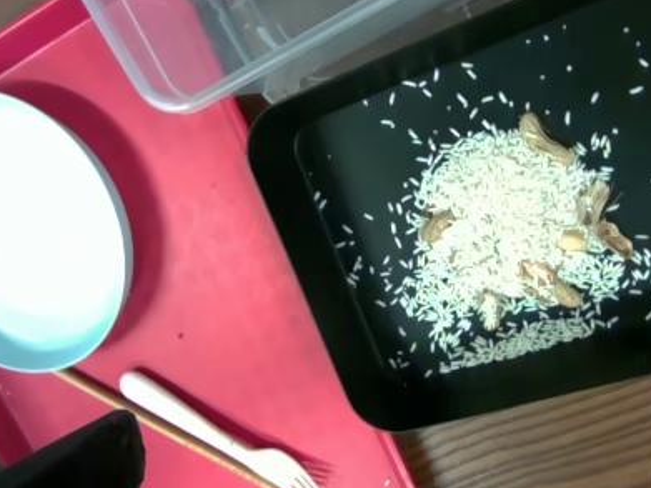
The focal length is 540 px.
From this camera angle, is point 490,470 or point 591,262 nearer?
point 591,262

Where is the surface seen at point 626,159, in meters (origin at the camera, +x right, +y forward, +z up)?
(0.152, 0.254, 0.043)

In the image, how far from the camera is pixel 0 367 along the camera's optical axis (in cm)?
43.1

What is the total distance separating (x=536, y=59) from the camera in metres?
0.258

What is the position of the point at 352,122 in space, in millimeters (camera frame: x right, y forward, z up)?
(16, 298, 67)

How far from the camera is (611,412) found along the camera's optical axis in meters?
0.289

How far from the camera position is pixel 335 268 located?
319mm

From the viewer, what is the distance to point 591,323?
0.919ft

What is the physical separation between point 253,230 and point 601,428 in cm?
23.6

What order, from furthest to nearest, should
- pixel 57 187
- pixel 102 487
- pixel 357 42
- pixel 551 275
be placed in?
pixel 57 187, pixel 551 275, pixel 357 42, pixel 102 487

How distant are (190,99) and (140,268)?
179 millimetres

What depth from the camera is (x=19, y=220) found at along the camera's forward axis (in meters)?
0.387

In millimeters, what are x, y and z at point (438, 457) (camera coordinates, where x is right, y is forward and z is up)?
(72, 333, -134)

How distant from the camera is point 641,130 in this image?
24.8 cm

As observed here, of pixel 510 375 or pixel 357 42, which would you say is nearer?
pixel 357 42

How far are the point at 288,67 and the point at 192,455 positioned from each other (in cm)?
28.7

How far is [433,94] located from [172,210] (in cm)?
17.6

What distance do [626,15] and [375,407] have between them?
0.242m

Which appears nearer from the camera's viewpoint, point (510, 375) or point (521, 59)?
point (521, 59)

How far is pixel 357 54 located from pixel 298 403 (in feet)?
0.712

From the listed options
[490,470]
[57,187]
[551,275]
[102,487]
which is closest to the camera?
[102,487]

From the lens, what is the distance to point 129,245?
1.139 feet

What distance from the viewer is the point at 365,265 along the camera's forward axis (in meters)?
0.316
